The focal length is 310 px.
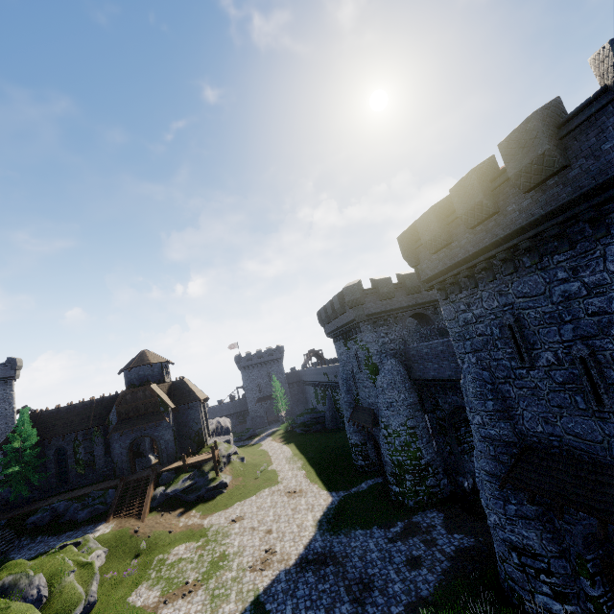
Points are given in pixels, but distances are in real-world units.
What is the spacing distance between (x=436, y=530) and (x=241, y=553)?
42.3ft

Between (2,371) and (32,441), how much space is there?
23.0 meters

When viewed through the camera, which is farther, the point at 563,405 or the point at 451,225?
the point at 451,225

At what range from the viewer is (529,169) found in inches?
363

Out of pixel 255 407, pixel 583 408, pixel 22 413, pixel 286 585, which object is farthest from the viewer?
pixel 255 407

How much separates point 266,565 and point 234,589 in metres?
2.16

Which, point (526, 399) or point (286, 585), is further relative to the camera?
point (286, 585)

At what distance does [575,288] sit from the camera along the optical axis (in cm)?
951

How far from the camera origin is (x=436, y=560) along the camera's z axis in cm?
1633

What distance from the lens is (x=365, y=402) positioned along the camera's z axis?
2888cm

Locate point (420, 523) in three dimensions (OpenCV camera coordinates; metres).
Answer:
(7.38, 14.04, 19.92)

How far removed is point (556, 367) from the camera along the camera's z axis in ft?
34.6

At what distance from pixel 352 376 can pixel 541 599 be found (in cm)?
1977

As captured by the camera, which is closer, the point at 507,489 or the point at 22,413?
the point at 507,489

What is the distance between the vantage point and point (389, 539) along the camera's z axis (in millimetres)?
19031

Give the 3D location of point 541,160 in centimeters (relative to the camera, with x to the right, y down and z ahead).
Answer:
(676, -421, 884)

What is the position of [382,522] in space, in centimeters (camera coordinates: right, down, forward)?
(516, 1475, 2103)

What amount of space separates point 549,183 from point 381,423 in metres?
20.4

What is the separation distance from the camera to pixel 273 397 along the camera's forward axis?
64438mm

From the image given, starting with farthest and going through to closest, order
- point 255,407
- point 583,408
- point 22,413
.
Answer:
point 255,407, point 22,413, point 583,408

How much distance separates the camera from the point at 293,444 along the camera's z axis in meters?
46.7

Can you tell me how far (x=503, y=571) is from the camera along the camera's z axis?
13367 millimetres

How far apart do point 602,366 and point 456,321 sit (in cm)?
603
